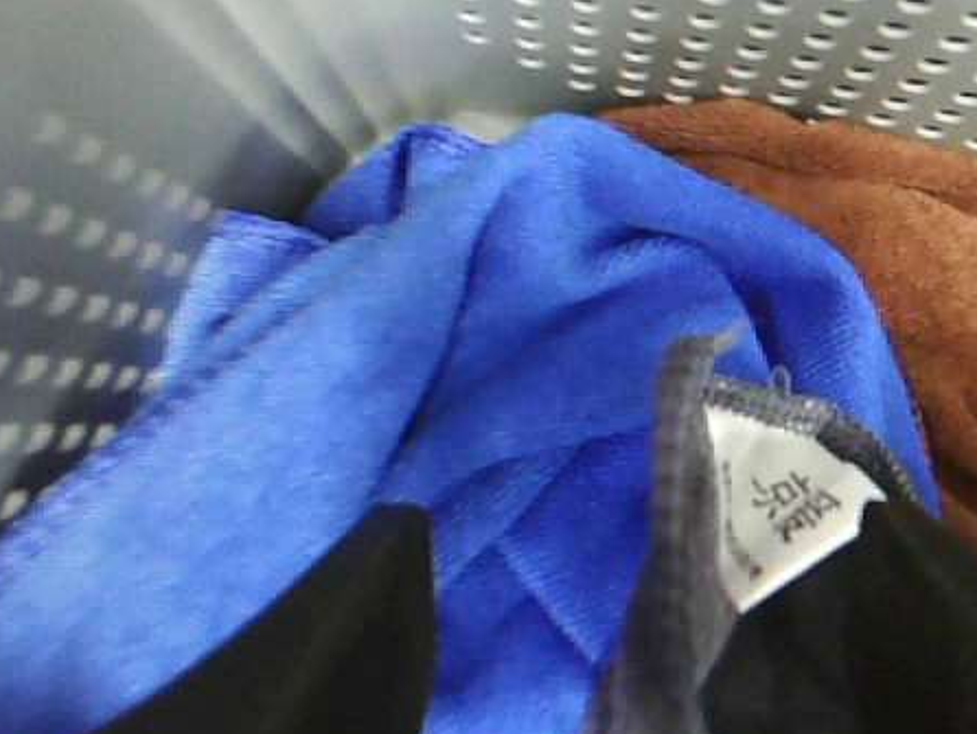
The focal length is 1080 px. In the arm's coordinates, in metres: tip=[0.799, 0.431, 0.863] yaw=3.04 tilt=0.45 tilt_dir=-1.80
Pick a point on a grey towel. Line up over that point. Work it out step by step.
Grey towel: at (642, 654)
Where the gripper would land: (630, 561)
Offset right in the picture ≈ 0.002 m
Offset up in the picture ≈ -0.011 m
Picture right, in the arm's axes = (cos(yaw), sin(yaw)) = (cos(3.04), sin(3.04)) = (-0.995, 0.101)
Picture up, in the arm's axes = (-sin(yaw), cos(yaw)) = (-0.101, -0.995)
Move = offset right × picture right + offset up × picture up = 0.002 × (-0.995, 0.101) + (-0.011) × (-0.101, -0.995) = (-0.001, 0.011) m
New position = tip + move = (0.799, 0.431) + (-0.001, 0.011) = (0.798, 0.442) m
Distance to move = √((-0.001)² + 0.011²) = 0.011 m
Lined up before moving (within 0.02 m)? 0.011 < 0.02, so yes
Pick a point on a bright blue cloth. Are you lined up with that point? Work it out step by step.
Bright blue cloth: at (445, 367)
Where the gripper would land: (630, 561)
Offset right in the picture ≈ -0.027 m
Offset up in the picture ≈ 0.024 m
Picture right, in the arm's axes = (cos(yaw), sin(yaw)) = (cos(3.04), sin(3.04)) = (-0.995, 0.101)
Picture up, in the arm's axes = (-sin(yaw), cos(yaw)) = (-0.101, -0.995)
Move = offset right × picture right + offset up × picture up = -0.027 × (-0.995, 0.101) + 0.024 × (-0.101, -0.995) = (0.024, -0.027) m
New position = tip + move = (0.799, 0.431) + (0.024, -0.027) = (0.823, 0.404) m
Distance to move = √(0.024² + (-0.027)²) = 0.036 m
Lined up (within 0.02 m)? 0.036 ≥ 0.02, so no
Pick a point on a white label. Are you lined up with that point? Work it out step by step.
White label: at (783, 507)
Where the gripper would land: (630, 561)
Offset right in the picture ≈ 0.023 m
Offset up in the picture ≈ 0.005 m
Picture right, in the arm's axes = (cos(yaw), sin(yaw)) = (cos(3.04), sin(3.04)) = (-0.995, 0.101)
Picture up, in the arm's axes = (-sin(yaw), cos(yaw)) = (-0.101, -0.995)
Move = offset right × picture right + offset up × picture up = 0.023 × (-0.995, 0.101) + 0.005 × (-0.101, -0.995) = (-0.023, -0.003) m
New position = tip + move = (0.799, 0.431) + (-0.023, -0.003) = (0.776, 0.428) m
Distance to move = √((-0.023)² + (-0.003)²) = 0.023 m
Lined up (within 0.02 m)? 0.023 ≥ 0.02, so no
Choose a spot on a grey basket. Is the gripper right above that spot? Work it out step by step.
Grey basket: at (929, 16)
Where the gripper would land: (630, 561)
Offset right in the picture ≈ 0.049 m
Offset up in the picture ≈ 0.081 m
Picture right, in the arm's axes = (cos(yaw), sin(yaw)) = (cos(3.04), sin(3.04)) = (-0.995, 0.101)
Picture up, in the arm's axes = (-sin(yaw), cos(yaw)) = (-0.101, -0.995)
Move = offset right × picture right + offset up × picture up = 0.049 × (-0.995, 0.101) + 0.081 × (-0.101, -0.995) = (-0.057, -0.076) m
New position = tip + move = (0.799, 0.431) + (-0.057, -0.076) = (0.742, 0.355) m
Distance to move = √((-0.057)² + (-0.076)²) = 0.095 m
Lined up (within 0.02 m)? 0.095 ≥ 0.02, so no
